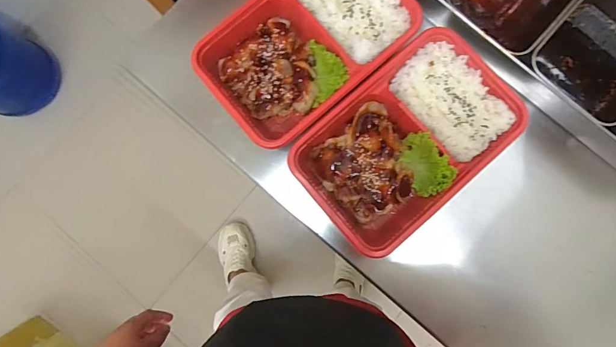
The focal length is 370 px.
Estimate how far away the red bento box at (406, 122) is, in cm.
38.4
